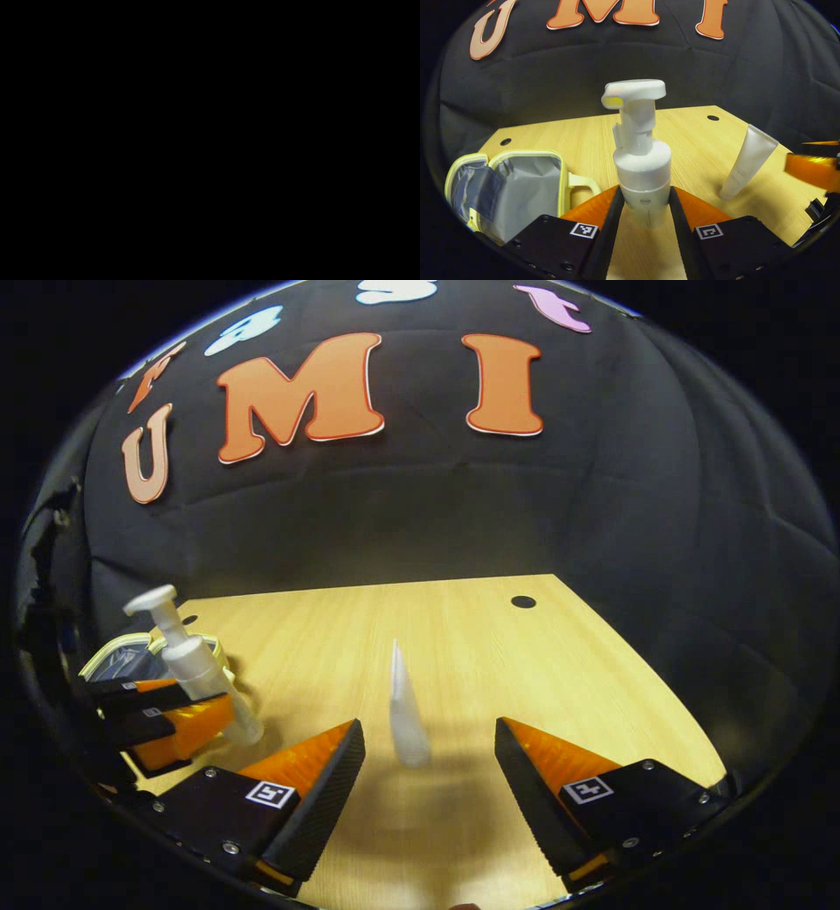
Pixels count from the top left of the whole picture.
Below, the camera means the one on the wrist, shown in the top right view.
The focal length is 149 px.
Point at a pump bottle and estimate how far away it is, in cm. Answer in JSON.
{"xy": [642, 162], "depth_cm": 10.1}
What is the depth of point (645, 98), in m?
0.085
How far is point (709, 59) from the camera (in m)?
0.573
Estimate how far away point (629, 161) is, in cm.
10.2
